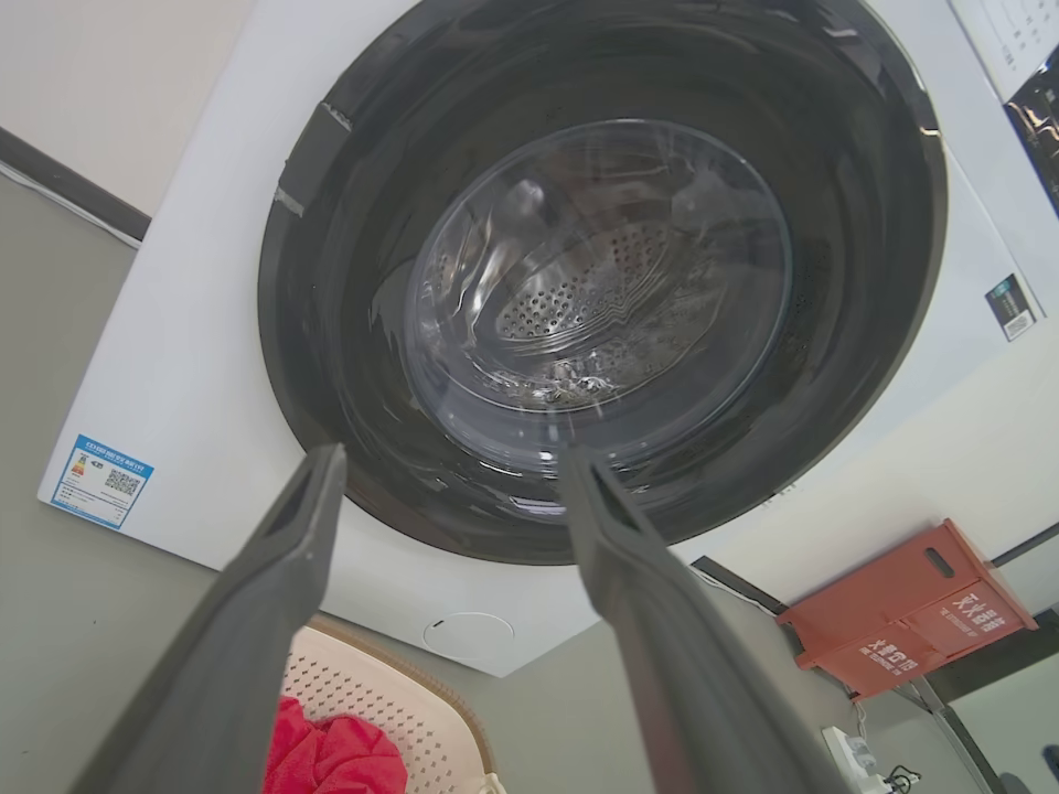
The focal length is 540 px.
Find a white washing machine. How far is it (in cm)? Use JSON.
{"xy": [650, 229], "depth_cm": 41.7}
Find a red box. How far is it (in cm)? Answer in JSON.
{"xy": [919, 608], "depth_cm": 148.8}
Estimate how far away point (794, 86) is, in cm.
32.5
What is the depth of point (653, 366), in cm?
50.6
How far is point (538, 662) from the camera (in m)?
0.85
